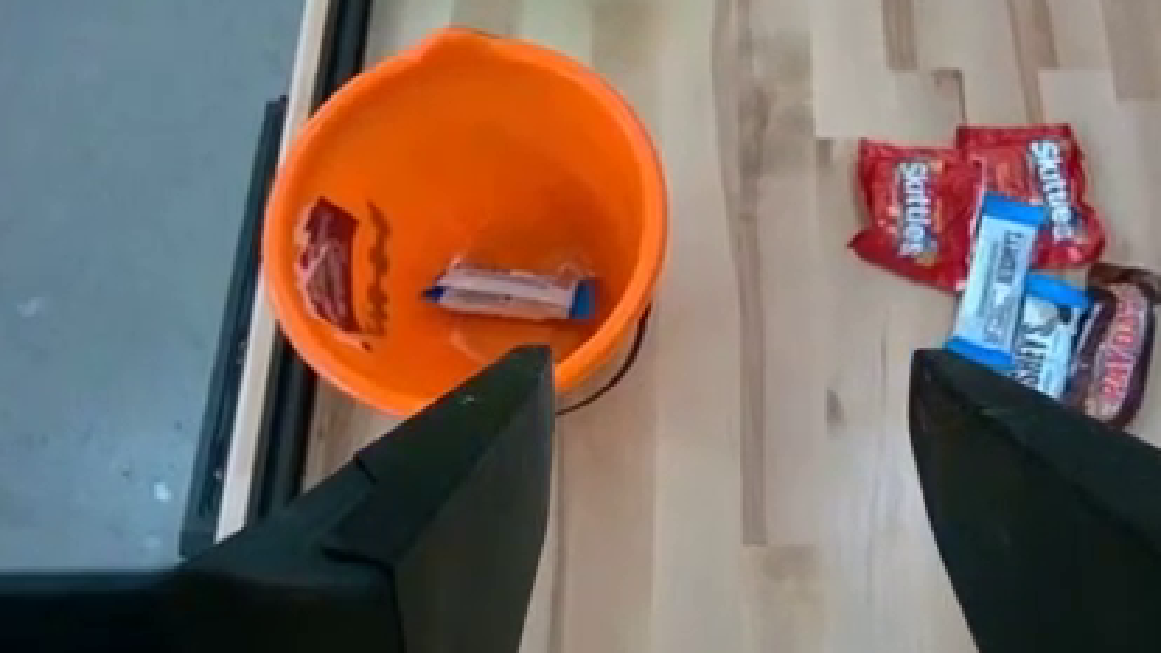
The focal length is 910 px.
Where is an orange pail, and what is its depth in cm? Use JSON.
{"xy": [472, 158], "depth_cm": 46.2}
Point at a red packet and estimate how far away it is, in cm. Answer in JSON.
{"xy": [1027, 158], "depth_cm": 50.7}
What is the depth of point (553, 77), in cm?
39.9
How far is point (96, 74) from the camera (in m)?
1.562
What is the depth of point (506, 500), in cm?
8.2
